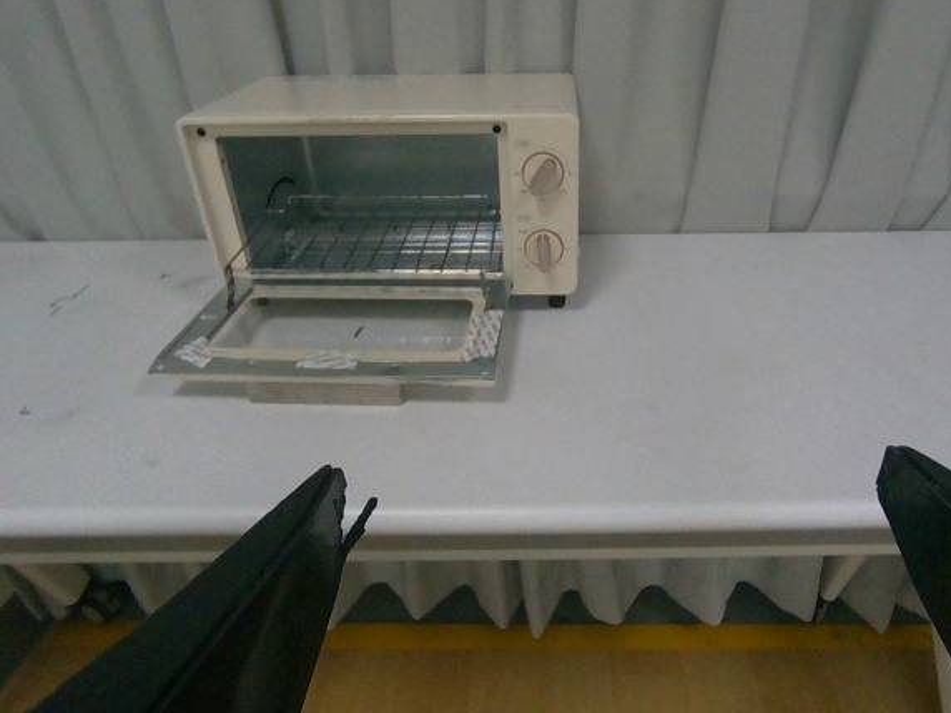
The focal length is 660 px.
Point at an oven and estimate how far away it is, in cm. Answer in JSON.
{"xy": [378, 210], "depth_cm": 77.1}
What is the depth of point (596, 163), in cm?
76.0
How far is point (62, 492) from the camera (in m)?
0.454
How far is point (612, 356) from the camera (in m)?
0.620
